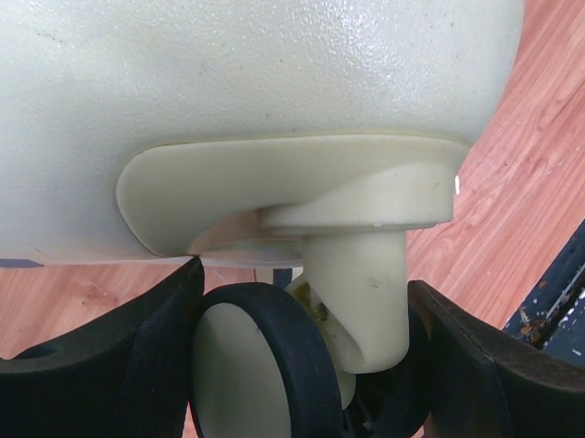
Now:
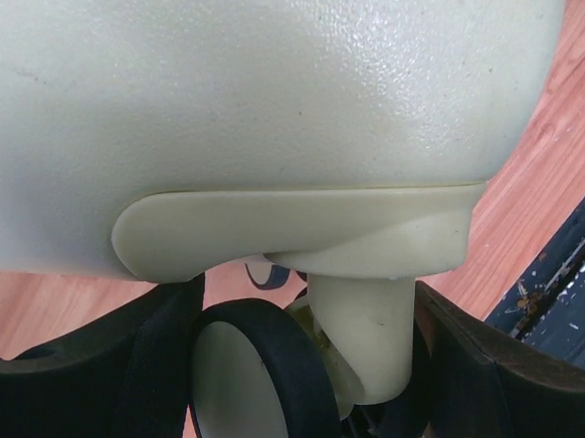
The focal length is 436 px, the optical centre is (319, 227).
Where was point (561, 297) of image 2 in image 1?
[562, 324]
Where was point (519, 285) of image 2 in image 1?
[521, 313]
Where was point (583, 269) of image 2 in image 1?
[582, 296]
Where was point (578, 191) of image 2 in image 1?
[572, 221]
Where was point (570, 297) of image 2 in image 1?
[571, 324]
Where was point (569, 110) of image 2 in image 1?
[559, 145]
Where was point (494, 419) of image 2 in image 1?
on the gripper
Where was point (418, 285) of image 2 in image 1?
on the gripper
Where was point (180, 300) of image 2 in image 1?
on the gripper
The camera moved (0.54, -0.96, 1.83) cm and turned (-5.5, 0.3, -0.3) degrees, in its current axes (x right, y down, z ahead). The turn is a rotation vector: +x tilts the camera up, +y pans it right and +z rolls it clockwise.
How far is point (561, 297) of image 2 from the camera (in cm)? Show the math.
Same point in image 1: (562, 324)
Lens distortion: small
With the camera's turn undone = (562, 324) rotated by (5.5, -0.3, 0.3) degrees = (555, 282)
Disparity in y = 282 - 297 = -15 px
Pixels from centre = 282 - 227 = 55 px
Depth = (focal length * move down - pixels from centre * move ahead) / disparity = (436 * (-0.96) - 55 * 1.83) / (-15) = (-418.56 - 100.65) / (-15) = -519.21 / (-15) = 34.6 cm
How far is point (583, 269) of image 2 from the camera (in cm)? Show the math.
Same point in image 1: (582, 296)
Lens distortion: small
With the camera's turn undone = (582, 296) rotated by (5.5, -0.3, 0.3) degrees = (576, 255)
Disparity in y = 255 - 269 = -14 px
Pixels from centre = 255 - 227 = 28 px
Depth = (focal length * move down - pixels from centre * move ahead) / disparity = (436 * (-0.96) - 28 * 1.83) / (-14) = (-418.56 - 51.24) / (-14) = -469.8 / (-14) = 33.6 cm
